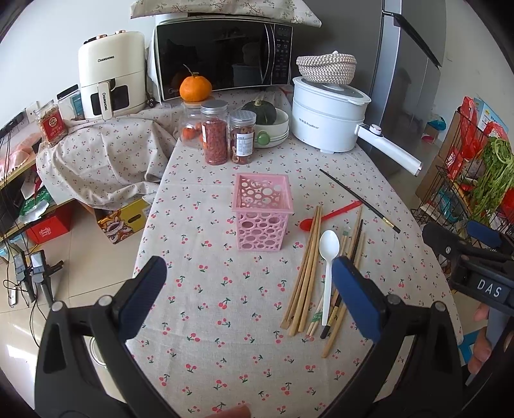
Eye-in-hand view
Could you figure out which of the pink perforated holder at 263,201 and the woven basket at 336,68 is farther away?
The farther one is the woven basket.
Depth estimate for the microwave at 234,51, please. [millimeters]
Close to 472 millimeters.
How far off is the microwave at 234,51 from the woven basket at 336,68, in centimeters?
My estimate is 30.5 centimeters.
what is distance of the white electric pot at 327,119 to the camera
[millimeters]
Close to 444 millimeters.
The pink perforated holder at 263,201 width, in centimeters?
Probably around 7.0 centimeters.
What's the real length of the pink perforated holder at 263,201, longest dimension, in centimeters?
around 11.8 centimeters
